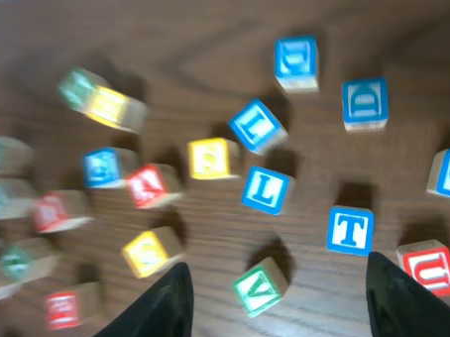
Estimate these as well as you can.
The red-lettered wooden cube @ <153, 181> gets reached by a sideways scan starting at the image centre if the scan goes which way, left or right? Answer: left
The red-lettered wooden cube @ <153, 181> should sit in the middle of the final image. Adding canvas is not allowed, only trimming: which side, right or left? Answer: right
